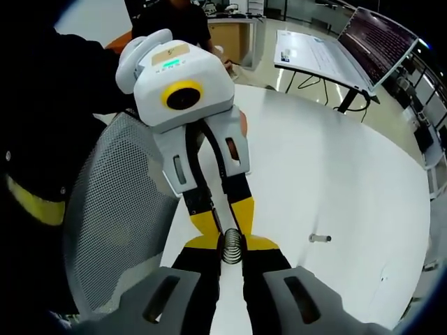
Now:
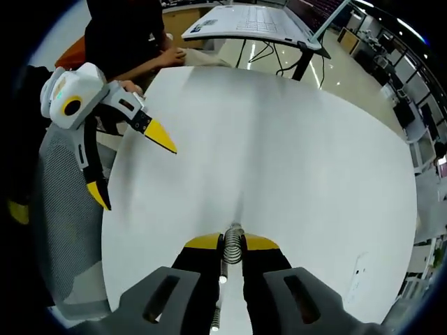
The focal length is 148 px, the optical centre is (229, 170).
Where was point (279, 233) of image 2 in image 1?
[339, 242]
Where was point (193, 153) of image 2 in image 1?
[282, 174]
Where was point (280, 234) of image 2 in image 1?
[339, 243]
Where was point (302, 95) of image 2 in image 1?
[353, 130]
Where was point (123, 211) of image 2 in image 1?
hidden
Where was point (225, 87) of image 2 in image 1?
[299, 117]
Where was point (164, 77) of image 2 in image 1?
[239, 94]
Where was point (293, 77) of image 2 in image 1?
[339, 109]
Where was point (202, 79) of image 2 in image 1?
[278, 105]
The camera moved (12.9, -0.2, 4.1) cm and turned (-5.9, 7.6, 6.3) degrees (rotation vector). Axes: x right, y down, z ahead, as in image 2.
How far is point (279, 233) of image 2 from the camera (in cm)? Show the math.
Match in image 1: (339, 242)
Lens distortion: too large to triangulate
Depth by eye ≈ 21.9 cm
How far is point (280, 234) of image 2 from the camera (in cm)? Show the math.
Match in image 1: (339, 243)
Lens distortion: too large to triangulate
Depth by eye ≈ 21.8 cm
